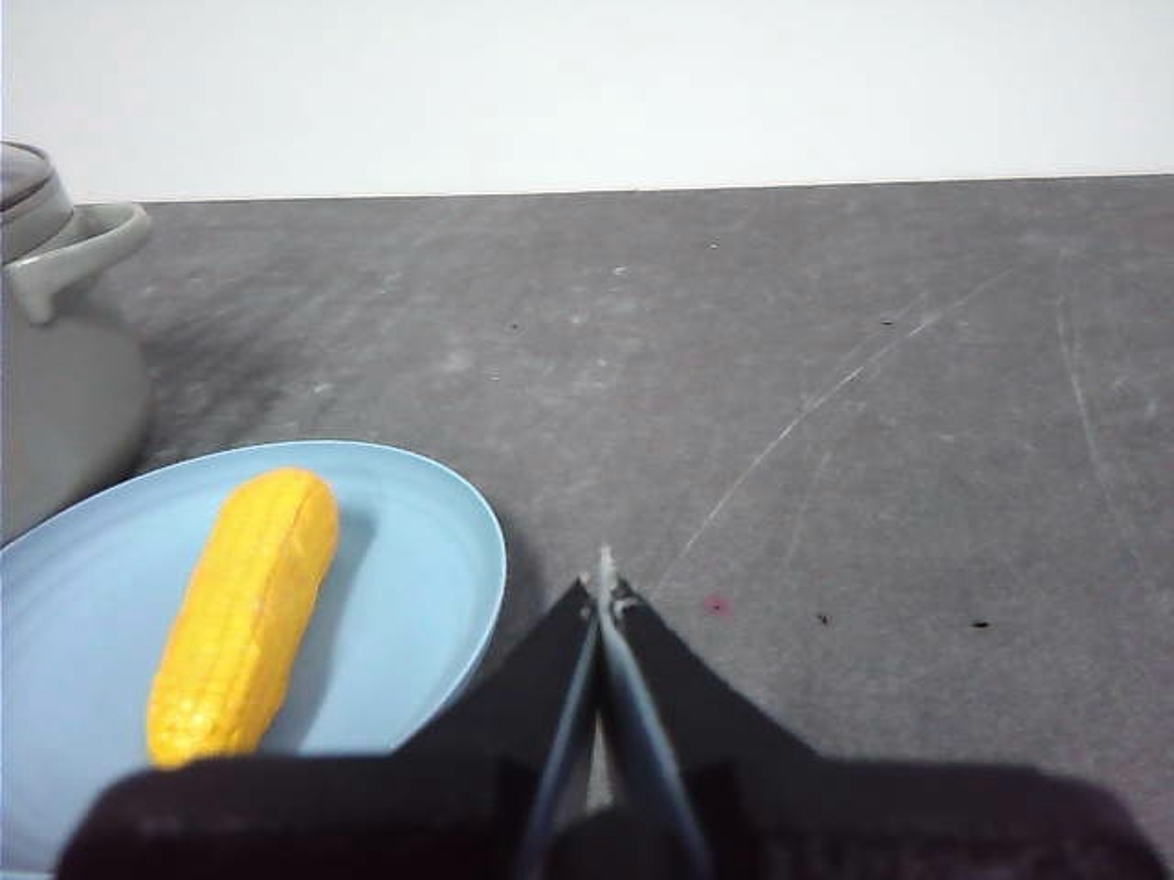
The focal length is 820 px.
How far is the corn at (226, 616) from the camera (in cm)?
25.4
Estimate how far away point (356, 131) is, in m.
0.748
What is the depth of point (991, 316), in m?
0.481
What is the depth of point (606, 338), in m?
0.494
